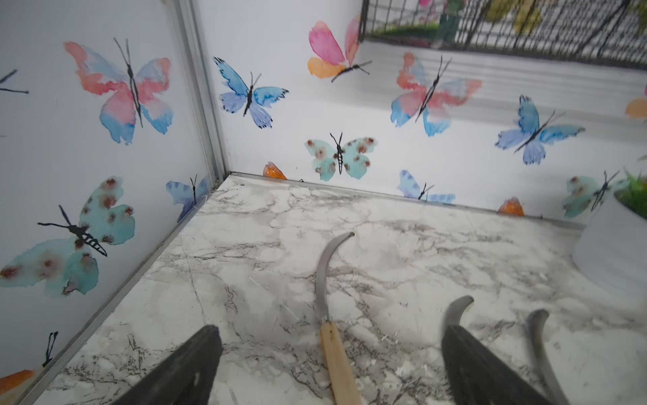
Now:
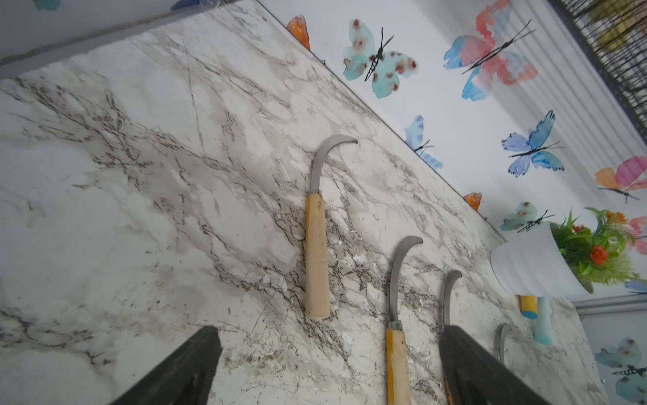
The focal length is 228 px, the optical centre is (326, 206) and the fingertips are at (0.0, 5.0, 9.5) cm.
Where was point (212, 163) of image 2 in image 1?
[222, 349]
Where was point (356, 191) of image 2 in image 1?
[370, 286]
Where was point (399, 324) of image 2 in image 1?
out of view
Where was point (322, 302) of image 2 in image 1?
out of view
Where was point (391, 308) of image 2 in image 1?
out of view
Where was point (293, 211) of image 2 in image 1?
[311, 353]
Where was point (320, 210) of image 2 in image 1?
[334, 341]
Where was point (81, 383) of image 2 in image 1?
out of view
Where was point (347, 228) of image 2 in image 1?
[376, 338]
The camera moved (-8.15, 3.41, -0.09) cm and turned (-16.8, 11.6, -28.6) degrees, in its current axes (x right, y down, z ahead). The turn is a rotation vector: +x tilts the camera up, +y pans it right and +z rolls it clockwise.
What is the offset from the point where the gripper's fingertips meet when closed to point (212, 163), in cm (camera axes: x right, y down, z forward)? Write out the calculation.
In image 1: (222, 349)
Lens distortion: small
Corrected for the turn = (222, 349) rotated by (16.8, -11.6, 28.6) degrees = (131, 206)
Disparity in x = 131 - 212 = -81 px
Pixels from centre = 131 - 326 = -195 px
Depth = (focal length * move right - pixels from centre * move ahead) / disparity = (228 * (-8.15) - (-195) * (-0.09)) / (-81) = (-1858.2 - 17.55) / (-81) = -1875.75 / (-81) = 23.2 cm
Right of the camera ~ -11.6 cm
Down from the camera ~ -4.1 cm
From the fingertips = (right, down, depth) - fingertips = (-11.6, -4.1, 23.2) - (0.0, 5.0, 9.5) = (-11.6, -9.1, 13.7) cm
Is that point where the fingertips would close? no
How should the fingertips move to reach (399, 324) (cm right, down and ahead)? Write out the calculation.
In image 1: out of view, so can't triangulate
Depth by eye ~ 26.1 cm
Right of the camera ~ 8.3 cm
Down from the camera ~ 12.6 cm
From the fingertips = (right, down, depth) - fingertips = (8.3, 12.6, 26.1) - (0.0, 5.0, 9.5) = (8.3, 7.6, 16.6) cm
Is that point where the fingertips would close? no
